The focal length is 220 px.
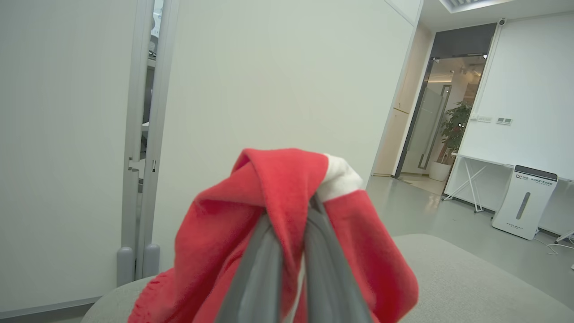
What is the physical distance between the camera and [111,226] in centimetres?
58.3

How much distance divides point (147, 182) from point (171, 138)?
0.458 ft

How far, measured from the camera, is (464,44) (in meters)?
3.48

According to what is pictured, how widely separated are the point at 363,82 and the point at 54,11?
3.168ft

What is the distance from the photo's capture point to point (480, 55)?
3.30m

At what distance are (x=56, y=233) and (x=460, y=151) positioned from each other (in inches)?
159.30

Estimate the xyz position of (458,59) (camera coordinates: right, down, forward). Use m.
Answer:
(3.060, -1.800, 3.785)

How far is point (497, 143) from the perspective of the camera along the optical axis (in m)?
2.71

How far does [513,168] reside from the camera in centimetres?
233.2

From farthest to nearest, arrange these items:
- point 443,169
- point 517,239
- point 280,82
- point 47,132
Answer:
point 443,169
point 517,239
point 280,82
point 47,132

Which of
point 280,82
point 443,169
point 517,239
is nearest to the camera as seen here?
point 280,82

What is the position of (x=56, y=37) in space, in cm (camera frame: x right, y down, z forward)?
(-48.6, -26.3, 43.6)

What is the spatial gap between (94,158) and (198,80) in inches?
12.80

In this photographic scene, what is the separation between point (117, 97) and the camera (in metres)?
0.52

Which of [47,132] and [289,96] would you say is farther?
[289,96]

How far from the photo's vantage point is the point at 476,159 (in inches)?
114.14

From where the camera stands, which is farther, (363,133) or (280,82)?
(363,133)

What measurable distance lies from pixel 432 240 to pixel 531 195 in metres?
2.46

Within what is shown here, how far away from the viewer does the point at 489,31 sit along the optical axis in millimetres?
3169

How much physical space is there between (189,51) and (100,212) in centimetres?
48.4

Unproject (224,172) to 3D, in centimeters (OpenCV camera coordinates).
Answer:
(-19.9, 3.7, 71.1)

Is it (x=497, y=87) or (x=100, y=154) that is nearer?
(x=100, y=154)

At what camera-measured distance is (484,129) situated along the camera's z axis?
285.7 centimetres
